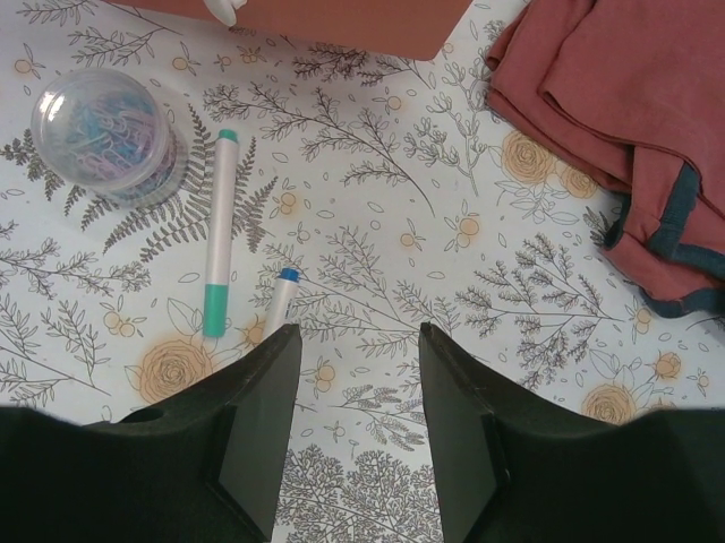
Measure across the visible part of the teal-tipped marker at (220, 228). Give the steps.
Real size ~ 12.3 cm
Opposite edges: (213, 337), (228, 130)
Apparent size = sqrt((228 - 213)**2 + (337 - 130)**2) = 208 px
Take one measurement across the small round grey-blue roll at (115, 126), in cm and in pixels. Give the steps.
Real size ~ 5.8 cm
Opposite edges: (87, 188), (137, 80)
Apparent size = sqrt((137 - 87)**2 + (188 - 80)**2) = 119 px
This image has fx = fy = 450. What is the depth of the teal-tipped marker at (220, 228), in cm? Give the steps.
Distance from the camera = focal length * real size / apparent size = 450 * 12.3 / 208 = 26.6 cm
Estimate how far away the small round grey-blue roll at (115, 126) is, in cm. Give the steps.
Distance from the camera = focal length * real size / apparent size = 450 * 5.8 / 119 = 21.9 cm
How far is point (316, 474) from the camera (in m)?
0.269
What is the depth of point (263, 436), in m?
0.095
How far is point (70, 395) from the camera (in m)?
0.252
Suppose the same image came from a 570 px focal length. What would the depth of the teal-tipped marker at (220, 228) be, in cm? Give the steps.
Distance from the camera = focal length * real size / apparent size = 570 * 12.3 / 208 = 33.7 cm
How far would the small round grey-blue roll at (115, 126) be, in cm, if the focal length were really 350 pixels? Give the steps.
Distance from the camera = focal length * real size / apparent size = 350 * 5.8 / 119 = 17.1 cm
